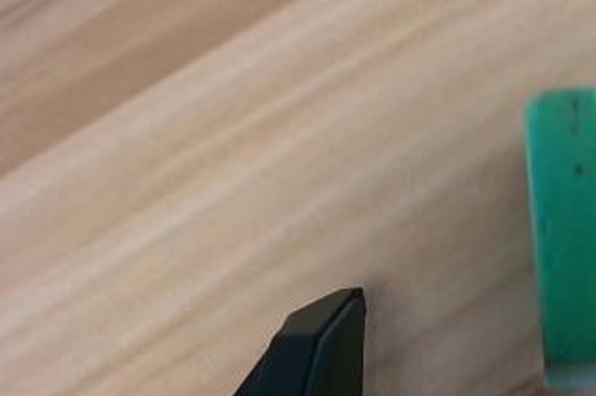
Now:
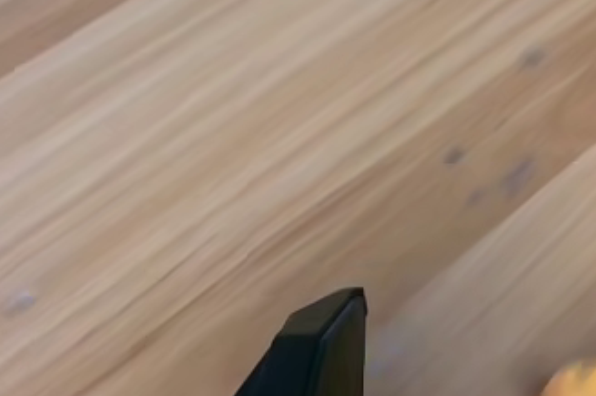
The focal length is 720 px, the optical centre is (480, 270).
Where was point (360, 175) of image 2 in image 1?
hidden
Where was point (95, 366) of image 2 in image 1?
out of view
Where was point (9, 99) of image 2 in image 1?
[73, 172]
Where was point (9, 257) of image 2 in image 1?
out of view
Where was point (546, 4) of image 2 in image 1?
out of view
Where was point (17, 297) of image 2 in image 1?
out of view
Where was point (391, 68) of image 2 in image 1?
out of view
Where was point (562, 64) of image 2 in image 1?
out of view
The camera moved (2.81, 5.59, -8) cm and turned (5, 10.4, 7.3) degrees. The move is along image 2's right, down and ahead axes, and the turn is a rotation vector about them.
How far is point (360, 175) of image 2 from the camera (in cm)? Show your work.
In image 1: hidden, so can't triangulate
Estimated depth ≈ 21.0 cm
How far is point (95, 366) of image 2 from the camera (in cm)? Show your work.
In image 1: out of view, so can't triangulate
Estimated depth ≈ 18.6 cm
